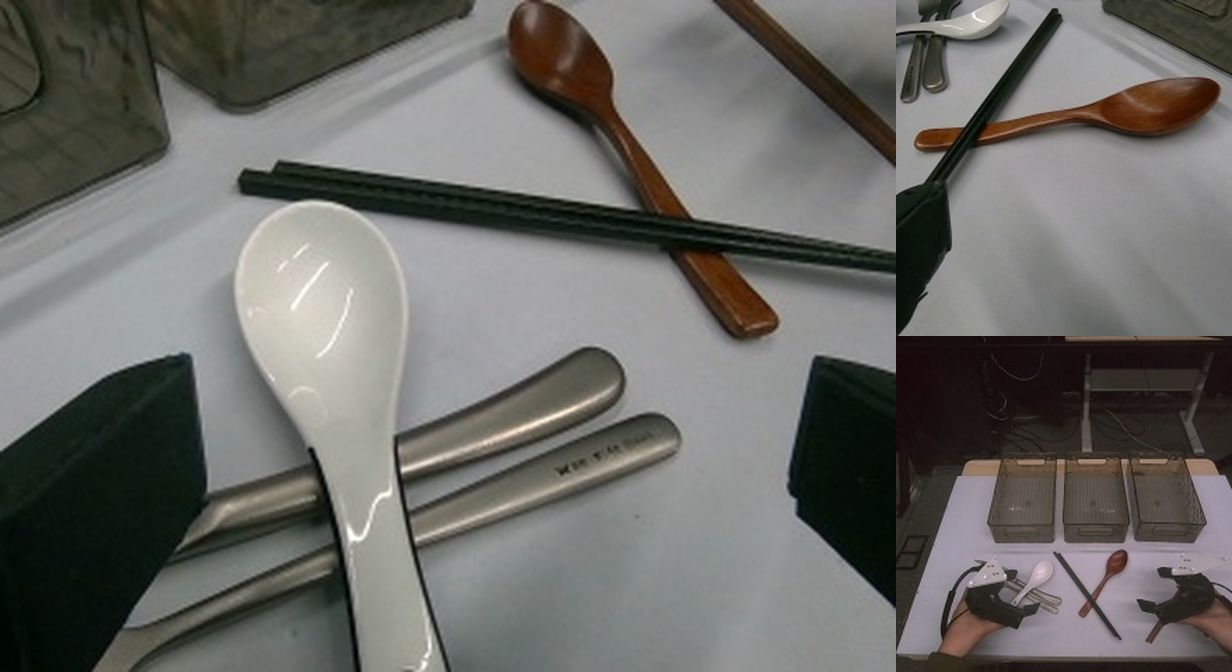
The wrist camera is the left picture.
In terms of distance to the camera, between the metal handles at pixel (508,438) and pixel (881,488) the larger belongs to the metal handles at pixel (508,438).
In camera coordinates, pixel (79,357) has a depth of 148 mm.
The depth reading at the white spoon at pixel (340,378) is 141 mm.
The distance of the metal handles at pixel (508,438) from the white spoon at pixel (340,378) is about 43 mm.
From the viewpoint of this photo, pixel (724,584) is 138 mm away.
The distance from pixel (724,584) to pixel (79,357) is 162 mm.
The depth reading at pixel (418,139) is 225 mm.
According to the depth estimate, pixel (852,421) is 75 mm from the camera.
